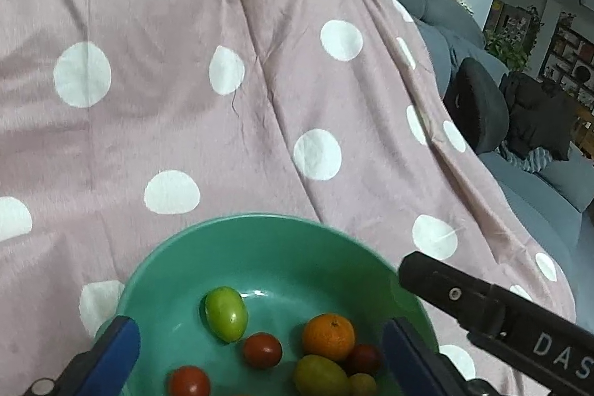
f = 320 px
Imagine the robot picked up the red tomato near [190, 387] and placed it at the pink cloth near [106, 161]. Would it have moved the object closer to the camera or farther from the camera?
=> farther
If someone slid the yellow-green oval fruit near [321, 379] over to the pink cloth near [106, 161], would it travel up or down in the frame?
=> up
camera-relative depth of the yellow-green oval fruit near [321, 379] versus the pink cloth near [106, 161]: closer or farther?
=> closer
quick one: does the yellow-green oval fruit near [321, 379] move right or left to get to the green fruit near [226, 314]?
=> left
Is the green fruit near [226, 314] over 3 in wide? Return a boolean.
=> false
To bring the smaller orange near [328, 337] to the pink cloth near [106, 161], should the robot move it toward the left or the right side of the image?
=> left
